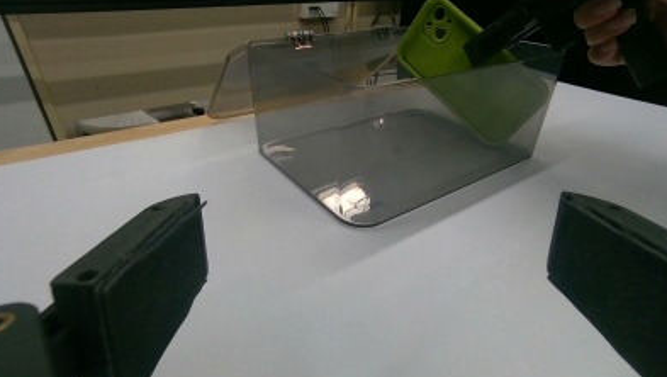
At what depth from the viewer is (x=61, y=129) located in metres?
1.174

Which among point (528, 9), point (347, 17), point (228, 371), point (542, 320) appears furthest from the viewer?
point (347, 17)

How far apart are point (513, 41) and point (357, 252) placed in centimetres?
24.7

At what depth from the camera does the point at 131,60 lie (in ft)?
3.957

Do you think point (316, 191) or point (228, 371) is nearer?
point (228, 371)

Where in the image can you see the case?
(476, 65)

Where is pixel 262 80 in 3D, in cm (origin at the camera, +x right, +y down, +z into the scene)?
(-5.6, -8.5, 29.0)

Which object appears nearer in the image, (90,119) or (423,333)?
(423,333)

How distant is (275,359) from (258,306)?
0.033 metres

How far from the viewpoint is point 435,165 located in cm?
26.1

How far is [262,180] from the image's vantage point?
11.96 inches

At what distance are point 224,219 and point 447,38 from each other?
11.11 inches

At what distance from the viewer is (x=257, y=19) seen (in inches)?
53.98

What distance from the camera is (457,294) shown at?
20.1 centimetres

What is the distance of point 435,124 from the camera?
241 millimetres

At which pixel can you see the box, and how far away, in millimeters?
(384, 151), 225 millimeters

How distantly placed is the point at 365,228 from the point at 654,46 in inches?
10.36

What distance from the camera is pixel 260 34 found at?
140.6cm

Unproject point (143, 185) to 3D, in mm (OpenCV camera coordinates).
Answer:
(-152, -2, 295)
